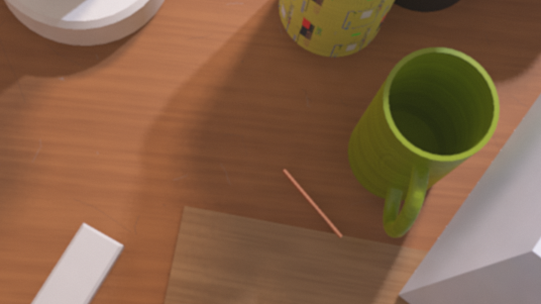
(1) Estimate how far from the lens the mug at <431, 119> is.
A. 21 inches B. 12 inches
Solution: A. 21 inches
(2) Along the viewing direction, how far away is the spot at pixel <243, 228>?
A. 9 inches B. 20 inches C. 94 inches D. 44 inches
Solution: B. 20 inches
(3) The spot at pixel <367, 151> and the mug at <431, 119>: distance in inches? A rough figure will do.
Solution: 3 inches
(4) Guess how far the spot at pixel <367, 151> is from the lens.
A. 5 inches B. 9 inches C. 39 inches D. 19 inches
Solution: D. 19 inches
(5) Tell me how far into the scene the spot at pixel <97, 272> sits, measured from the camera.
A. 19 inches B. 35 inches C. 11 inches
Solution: A. 19 inches
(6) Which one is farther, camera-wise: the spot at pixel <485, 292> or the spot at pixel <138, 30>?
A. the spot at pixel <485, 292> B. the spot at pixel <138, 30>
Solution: B. the spot at pixel <138, 30>
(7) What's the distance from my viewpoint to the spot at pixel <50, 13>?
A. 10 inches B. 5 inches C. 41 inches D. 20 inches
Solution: D. 20 inches
